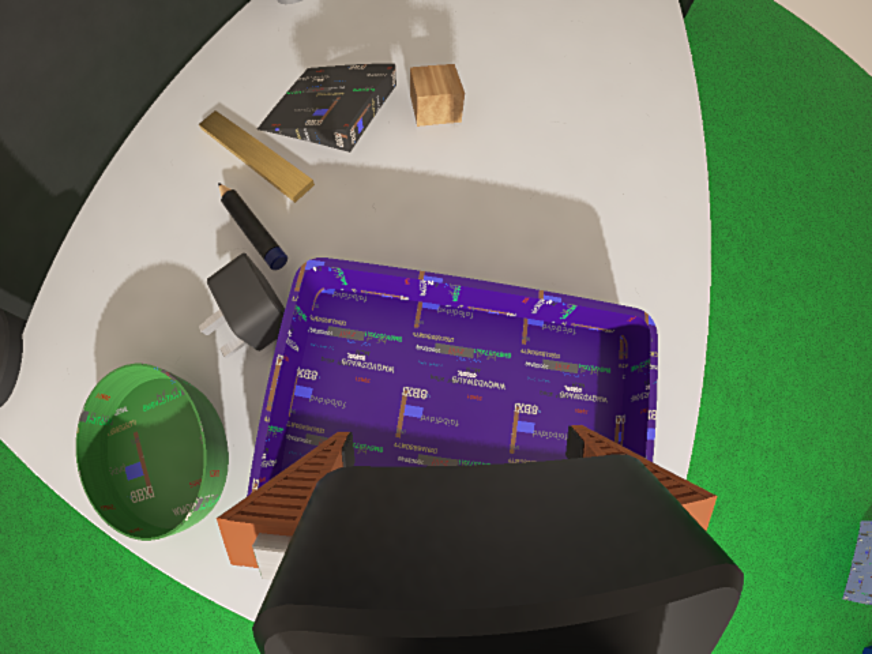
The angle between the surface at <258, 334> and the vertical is 0°.
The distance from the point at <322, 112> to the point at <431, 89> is 0.083 meters.
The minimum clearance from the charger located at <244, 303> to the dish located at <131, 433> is 0.027 meters.
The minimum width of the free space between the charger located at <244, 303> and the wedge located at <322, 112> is 0.112 meters.
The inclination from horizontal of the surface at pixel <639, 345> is 90°.
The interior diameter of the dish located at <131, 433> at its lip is 0.100 meters.
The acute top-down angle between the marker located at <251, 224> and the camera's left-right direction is 48°.
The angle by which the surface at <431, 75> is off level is 0°.
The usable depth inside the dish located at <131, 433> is 0.030 meters.
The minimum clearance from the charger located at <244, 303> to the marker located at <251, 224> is 0.006 meters.
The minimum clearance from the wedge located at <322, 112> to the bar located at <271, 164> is 0.009 meters.
